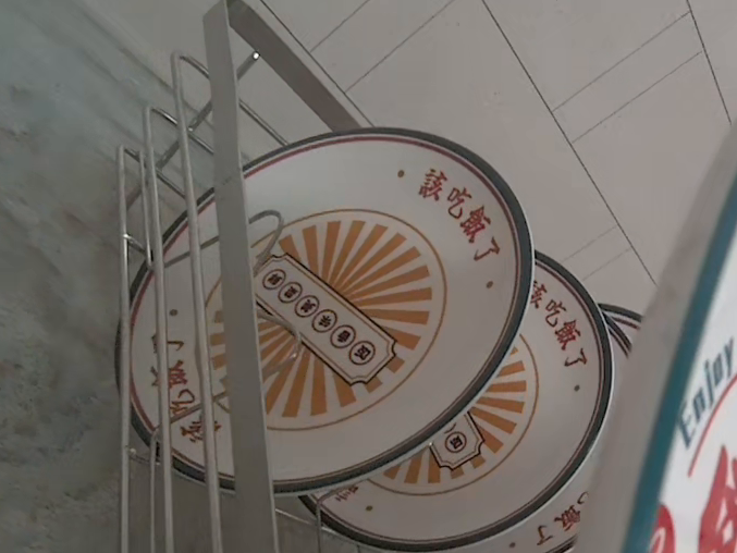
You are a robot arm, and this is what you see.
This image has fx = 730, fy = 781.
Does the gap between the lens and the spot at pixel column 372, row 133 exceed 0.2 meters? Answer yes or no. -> Yes.
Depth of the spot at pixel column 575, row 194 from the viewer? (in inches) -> 27.6 inches.
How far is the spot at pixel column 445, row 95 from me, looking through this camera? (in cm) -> 62.3 centimeters.
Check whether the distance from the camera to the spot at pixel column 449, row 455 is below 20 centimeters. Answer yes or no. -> No.
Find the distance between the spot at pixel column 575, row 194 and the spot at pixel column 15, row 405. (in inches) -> 20.7 inches.
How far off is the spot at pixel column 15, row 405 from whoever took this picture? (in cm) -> 30.6 centimeters.
